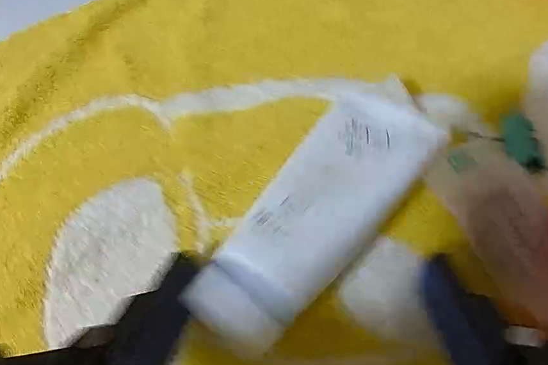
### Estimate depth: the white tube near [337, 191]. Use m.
About 0.124 meters

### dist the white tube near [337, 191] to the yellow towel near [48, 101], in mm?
About 145 millimeters

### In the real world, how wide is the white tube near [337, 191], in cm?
About 3.7 centimeters

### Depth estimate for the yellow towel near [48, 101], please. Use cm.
About 16.0 centimeters

